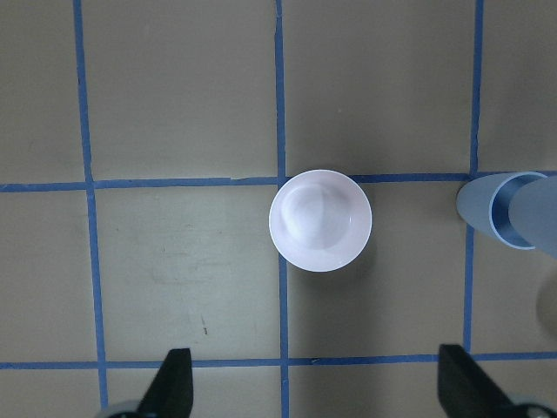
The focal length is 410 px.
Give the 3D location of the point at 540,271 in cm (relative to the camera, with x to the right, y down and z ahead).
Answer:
(33.3, 8.3, 53.0)

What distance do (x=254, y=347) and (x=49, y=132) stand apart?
1.239ft

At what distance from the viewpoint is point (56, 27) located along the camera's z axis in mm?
481

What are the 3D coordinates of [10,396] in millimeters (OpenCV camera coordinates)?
(-377, 259, 554)

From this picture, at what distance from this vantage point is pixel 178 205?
515mm

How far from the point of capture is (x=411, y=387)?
55.3cm

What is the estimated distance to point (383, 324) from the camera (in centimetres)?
54.1

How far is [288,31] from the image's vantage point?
482 millimetres

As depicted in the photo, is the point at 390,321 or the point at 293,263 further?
the point at 390,321

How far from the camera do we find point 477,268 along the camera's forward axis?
0.530m

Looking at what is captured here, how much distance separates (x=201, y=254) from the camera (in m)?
0.524

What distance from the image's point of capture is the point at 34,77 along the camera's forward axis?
19.31 inches

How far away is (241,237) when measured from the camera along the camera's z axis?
0.521 m

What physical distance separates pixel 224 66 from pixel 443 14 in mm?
266

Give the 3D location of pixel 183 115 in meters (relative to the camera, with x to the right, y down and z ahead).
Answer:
(-0.125, -0.113, 0.498)

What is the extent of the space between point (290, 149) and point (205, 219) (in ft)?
0.454

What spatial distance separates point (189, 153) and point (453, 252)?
1.182ft

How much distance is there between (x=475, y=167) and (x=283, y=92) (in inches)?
10.10

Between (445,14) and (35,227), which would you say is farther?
(35,227)

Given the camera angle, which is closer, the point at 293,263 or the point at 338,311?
the point at 293,263

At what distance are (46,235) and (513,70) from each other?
61.6cm
